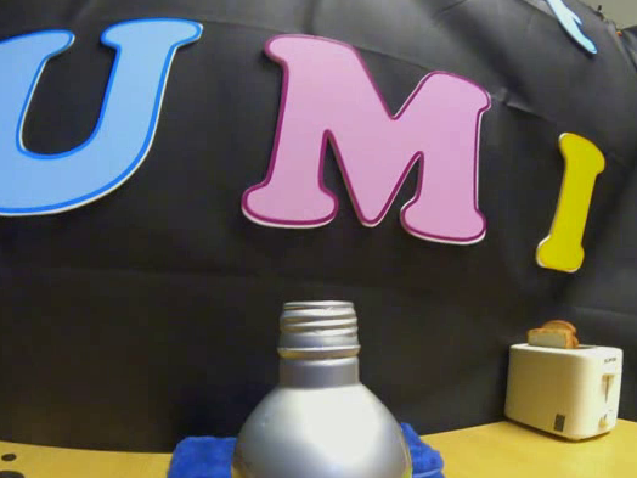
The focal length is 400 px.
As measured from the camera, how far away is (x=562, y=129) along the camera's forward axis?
0.626m

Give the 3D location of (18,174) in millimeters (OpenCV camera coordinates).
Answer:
(-330, -106, 339)

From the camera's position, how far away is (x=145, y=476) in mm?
336

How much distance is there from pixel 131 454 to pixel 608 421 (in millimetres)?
738

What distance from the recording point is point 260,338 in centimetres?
43.8

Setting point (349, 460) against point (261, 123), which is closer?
point (349, 460)

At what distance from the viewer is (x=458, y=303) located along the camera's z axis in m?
0.536

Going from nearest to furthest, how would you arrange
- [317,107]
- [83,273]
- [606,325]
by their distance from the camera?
[83,273] → [317,107] → [606,325]

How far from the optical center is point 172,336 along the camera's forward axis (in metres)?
0.403

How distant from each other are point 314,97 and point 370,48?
0.145 m

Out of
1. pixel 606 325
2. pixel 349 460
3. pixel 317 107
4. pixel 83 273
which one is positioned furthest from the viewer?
pixel 606 325

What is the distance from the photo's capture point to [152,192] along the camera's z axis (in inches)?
15.52

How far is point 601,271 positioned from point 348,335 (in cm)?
77.8

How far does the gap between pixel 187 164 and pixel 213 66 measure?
0.504ft

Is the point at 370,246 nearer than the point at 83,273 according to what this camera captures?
No

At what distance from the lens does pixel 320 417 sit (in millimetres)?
96

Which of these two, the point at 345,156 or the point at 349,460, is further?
the point at 345,156

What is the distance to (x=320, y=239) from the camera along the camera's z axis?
1.501 feet

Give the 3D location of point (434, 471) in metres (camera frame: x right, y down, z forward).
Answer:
(0.136, 0.291, 0.352)

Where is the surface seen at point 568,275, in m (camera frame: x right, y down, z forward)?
(0.463, 0.051, 0.617)

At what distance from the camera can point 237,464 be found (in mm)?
95

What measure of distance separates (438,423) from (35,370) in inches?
23.27

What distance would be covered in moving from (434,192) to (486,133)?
17.4 cm
